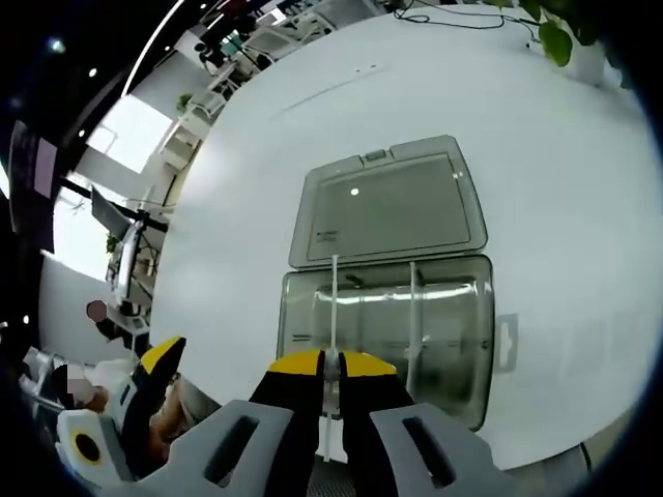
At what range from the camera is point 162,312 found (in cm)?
43.9

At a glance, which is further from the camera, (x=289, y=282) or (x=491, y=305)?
(x=289, y=282)

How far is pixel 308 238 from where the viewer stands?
0.20 metres

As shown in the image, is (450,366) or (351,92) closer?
(450,366)

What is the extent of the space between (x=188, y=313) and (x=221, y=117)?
0.81 m

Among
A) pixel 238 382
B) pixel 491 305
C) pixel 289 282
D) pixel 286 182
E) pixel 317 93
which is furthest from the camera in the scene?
pixel 317 93

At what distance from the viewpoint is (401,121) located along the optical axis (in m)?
0.23

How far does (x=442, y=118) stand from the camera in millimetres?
202

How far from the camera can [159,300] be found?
18.55 inches

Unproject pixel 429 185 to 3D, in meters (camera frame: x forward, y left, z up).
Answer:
(0.163, -0.081, 0.056)

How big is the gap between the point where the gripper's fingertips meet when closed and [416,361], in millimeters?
73

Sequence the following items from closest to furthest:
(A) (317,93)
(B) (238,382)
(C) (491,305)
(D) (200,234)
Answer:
1. (C) (491,305)
2. (B) (238,382)
3. (A) (317,93)
4. (D) (200,234)

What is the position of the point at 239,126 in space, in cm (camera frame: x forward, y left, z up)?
(51.5, 26.5, 36.4)

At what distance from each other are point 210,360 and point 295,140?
0.39 metres

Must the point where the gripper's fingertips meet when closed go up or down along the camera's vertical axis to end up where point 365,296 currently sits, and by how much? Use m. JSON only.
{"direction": "up", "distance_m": 0.023}

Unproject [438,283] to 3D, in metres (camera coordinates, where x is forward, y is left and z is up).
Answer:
(0.161, -0.086, -0.024)

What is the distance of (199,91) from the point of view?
2092 millimetres

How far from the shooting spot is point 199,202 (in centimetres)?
47.2

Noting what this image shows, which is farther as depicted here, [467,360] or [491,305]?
[467,360]

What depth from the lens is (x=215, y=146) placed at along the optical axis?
1.868 ft

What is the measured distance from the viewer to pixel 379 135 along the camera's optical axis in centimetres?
24.2

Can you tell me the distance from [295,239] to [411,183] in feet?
0.39

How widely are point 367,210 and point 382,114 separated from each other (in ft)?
0.56

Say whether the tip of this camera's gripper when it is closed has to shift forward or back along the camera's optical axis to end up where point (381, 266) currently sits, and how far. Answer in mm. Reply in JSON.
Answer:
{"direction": "forward", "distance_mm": 27}

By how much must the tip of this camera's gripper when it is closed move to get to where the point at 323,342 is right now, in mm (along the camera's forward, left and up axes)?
(70, 12, -22)

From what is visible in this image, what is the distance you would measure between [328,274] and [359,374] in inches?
4.24

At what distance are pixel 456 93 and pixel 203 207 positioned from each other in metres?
0.54
